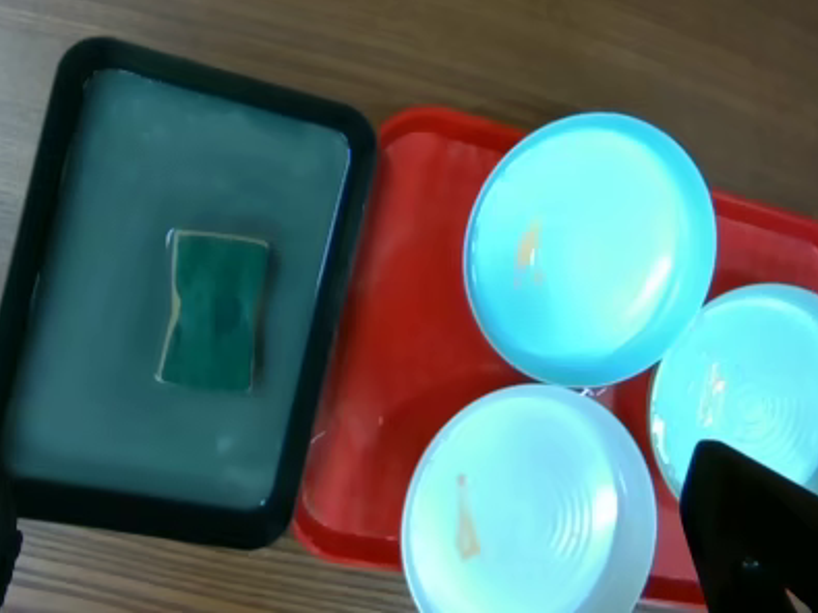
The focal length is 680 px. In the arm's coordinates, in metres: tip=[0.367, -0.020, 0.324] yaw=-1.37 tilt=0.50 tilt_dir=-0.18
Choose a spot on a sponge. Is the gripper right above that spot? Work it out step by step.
Sponge: at (220, 261)
Going straight down, the gripper lands at: (240, 302)
Gap right in the picture ≈ -0.013 m
Gap up in the picture ≈ 0.023 m
Picture right, in the arm's axes = (cos(yaw), sin(yaw)) = (cos(-1.37), sin(-1.37)) = (0.199, -0.980)
Picture up, in the arm's axes = (-sin(yaw), cos(yaw)) = (0.980, 0.199)
Move = gap right × picture right + gap up × picture up = -0.013 × (0.199, -0.980) + 0.023 × (0.980, 0.199) = (0.020, 0.017) m
Target = tip + move = (0.367, -0.020) + (0.020, 0.017) = (0.387, -0.003) m
Distance to move = √(0.020² + 0.017²) = 0.026 m
Lined up (within 0.02 m)? 0.026 ≥ 0.02, so no
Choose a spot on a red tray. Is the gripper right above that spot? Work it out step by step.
Red tray: at (419, 365)
Going straight down, the gripper lands at: (240, 302)
Gap right in the picture ≈ 0.119 m
Gap up in the picture ≈ -0.046 m
Picture right, in the arm's axes = (cos(yaw), sin(yaw)) = (cos(-1.37), sin(-1.37)) = (0.199, -0.980)
Picture up, in the arm's axes = (-sin(yaw), cos(yaw)) = (0.980, 0.199)
Move = gap right × picture right + gap up × picture up = 0.119 × (0.199, -0.980) + (-0.046) × (0.980, 0.199) = (-0.021, -0.126) m
Target = tip + move = (0.367, -0.020) + (-0.021, -0.126) = (0.346, -0.146) m
Distance to move = √((-0.021)² + (-0.126)²) = 0.128 m
Lined up (within 0.02 m)? 0.128 ≥ 0.02, so no
